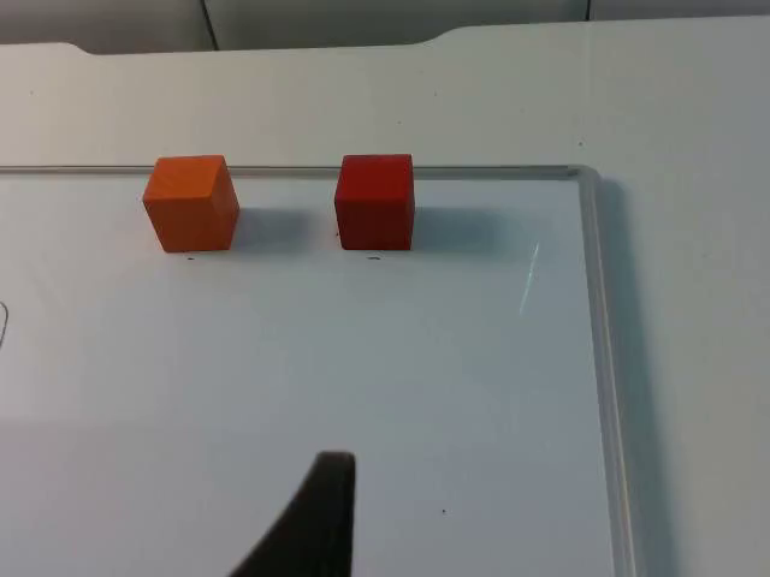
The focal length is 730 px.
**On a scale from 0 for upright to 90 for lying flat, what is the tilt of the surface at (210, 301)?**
around 90 degrees

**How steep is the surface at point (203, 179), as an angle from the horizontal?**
around 1 degree

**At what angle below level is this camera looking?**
around 47 degrees

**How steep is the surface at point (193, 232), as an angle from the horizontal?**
around 88 degrees

